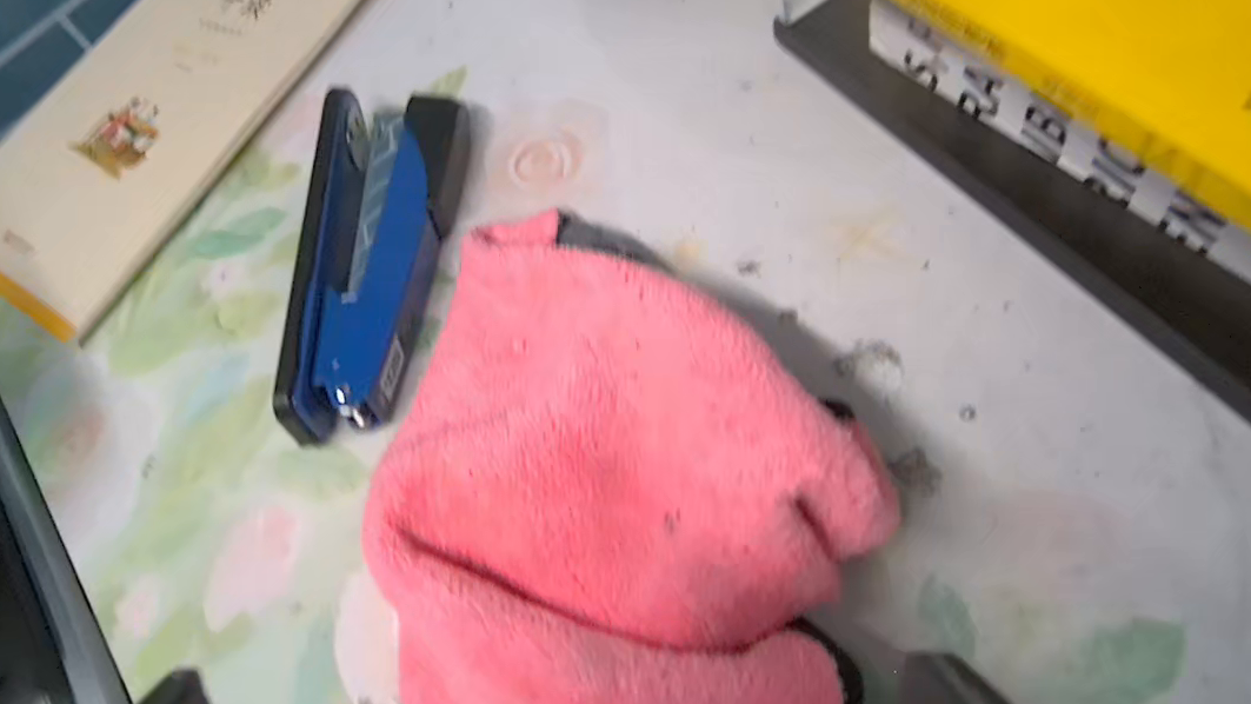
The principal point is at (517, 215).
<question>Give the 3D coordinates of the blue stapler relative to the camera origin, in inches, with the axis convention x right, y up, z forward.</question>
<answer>(-2.4, 1.1, 13.2)</answer>
